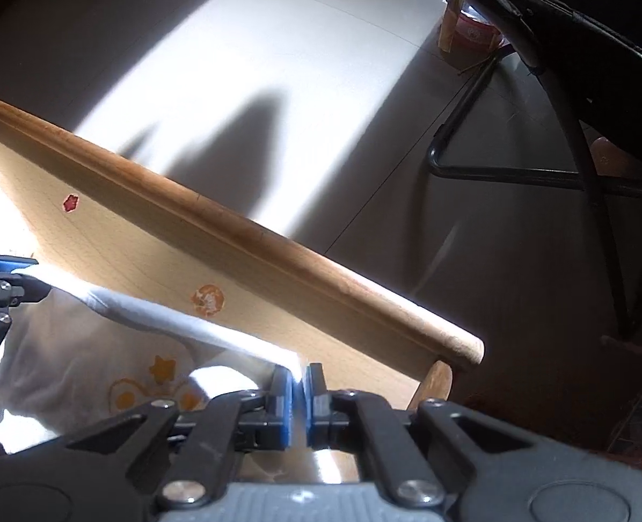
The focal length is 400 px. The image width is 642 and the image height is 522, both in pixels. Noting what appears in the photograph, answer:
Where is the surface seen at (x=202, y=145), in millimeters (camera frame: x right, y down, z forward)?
(-239, -238, 758)

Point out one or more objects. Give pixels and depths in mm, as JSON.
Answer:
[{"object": "white shirt", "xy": [91, 365], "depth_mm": 185}]

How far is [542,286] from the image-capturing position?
0.655 meters

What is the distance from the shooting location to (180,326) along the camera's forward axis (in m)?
0.162

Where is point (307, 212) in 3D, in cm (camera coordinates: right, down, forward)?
(-2.3, -8.6, 70.6)

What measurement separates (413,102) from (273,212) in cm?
38.0

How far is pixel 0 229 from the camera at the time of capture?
20.9 centimetres

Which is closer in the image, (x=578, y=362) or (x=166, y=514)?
(x=166, y=514)

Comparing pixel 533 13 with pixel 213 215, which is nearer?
pixel 213 215

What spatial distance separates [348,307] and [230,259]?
0.235 feet

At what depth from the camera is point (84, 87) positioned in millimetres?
837

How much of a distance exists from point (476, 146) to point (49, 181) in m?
0.736

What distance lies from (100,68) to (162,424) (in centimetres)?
110.9

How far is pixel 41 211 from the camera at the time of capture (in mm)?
238

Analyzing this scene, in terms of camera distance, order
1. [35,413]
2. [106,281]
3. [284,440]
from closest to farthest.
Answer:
[284,440] → [35,413] → [106,281]

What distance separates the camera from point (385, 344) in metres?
0.203

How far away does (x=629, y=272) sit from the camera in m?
0.655

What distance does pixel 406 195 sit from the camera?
71.0 centimetres
